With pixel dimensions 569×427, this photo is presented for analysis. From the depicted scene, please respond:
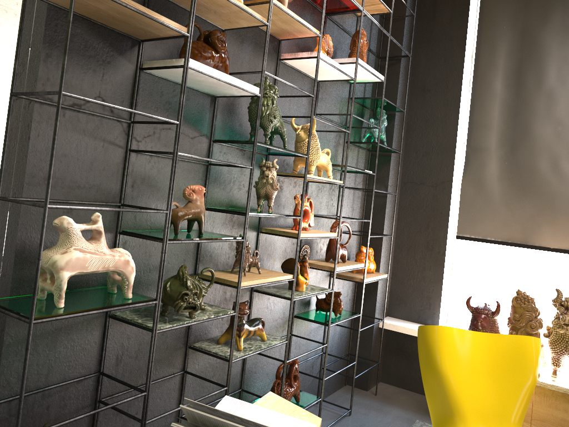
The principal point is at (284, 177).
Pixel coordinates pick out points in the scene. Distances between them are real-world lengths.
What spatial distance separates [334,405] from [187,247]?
6.41 feet

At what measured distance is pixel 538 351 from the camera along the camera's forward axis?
103 inches

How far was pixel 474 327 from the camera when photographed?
127 inches

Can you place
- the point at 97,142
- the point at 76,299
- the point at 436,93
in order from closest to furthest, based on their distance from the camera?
the point at 76,299 → the point at 97,142 → the point at 436,93

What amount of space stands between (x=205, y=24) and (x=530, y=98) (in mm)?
2698

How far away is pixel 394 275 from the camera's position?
167 inches

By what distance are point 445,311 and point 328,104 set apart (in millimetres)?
2095

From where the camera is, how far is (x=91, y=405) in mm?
1942

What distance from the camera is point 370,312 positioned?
402cm

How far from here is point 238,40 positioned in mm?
2546

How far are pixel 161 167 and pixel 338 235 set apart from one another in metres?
1.35

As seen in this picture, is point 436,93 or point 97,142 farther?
point 436,93

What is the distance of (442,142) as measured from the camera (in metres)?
4.13

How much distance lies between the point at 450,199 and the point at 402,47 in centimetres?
130

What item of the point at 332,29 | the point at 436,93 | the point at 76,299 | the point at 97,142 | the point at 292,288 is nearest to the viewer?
the point at 76,299

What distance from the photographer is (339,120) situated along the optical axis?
359 cm

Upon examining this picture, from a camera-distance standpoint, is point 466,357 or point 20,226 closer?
point 20,226

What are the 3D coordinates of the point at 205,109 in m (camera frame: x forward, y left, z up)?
(2.38, 0.38, 0.33)

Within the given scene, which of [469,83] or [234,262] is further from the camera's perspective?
[469,83]

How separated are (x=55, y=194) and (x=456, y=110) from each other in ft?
10.8

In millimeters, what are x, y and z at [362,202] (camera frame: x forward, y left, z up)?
(4054, -639, -200)

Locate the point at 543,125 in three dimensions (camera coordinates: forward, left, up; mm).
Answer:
(3712, -1958, 392)

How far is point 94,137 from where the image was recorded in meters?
1.86
